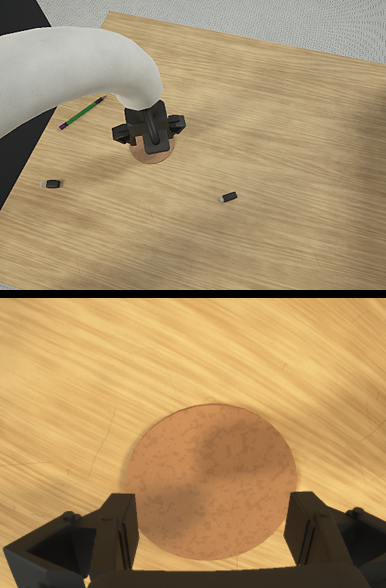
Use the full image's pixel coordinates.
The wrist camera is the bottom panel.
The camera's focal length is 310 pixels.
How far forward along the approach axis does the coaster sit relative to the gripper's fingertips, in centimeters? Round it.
4
